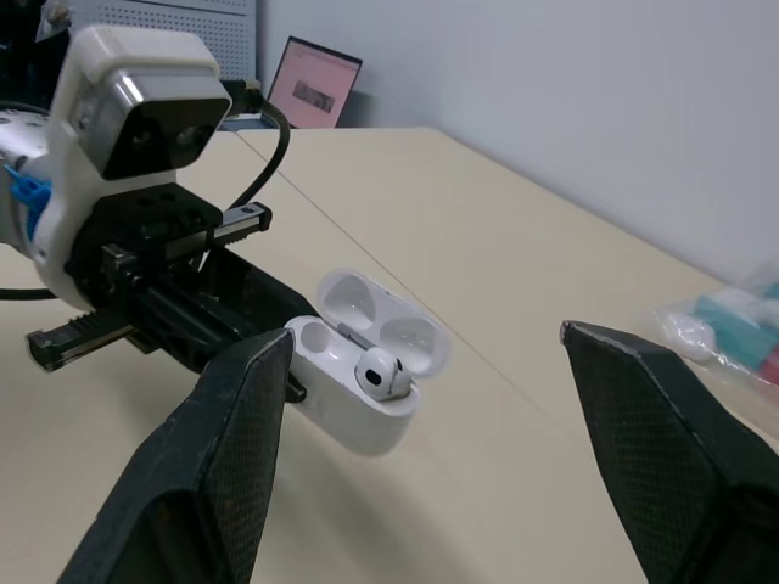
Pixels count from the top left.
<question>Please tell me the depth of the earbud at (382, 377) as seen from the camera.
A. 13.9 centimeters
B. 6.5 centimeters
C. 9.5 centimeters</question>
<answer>A. 13.9 centimeters</answer>
